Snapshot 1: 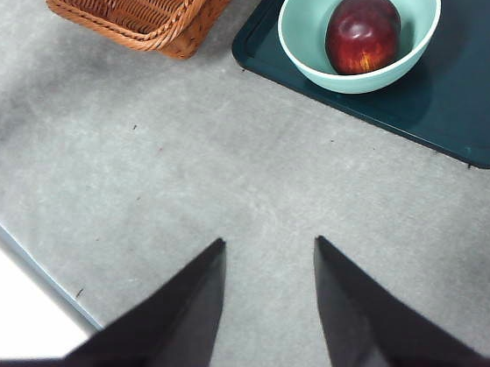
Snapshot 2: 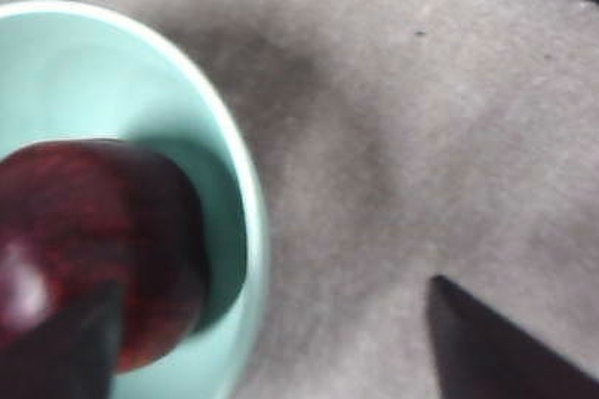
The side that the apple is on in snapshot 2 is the left.
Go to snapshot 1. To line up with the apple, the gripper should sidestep right.
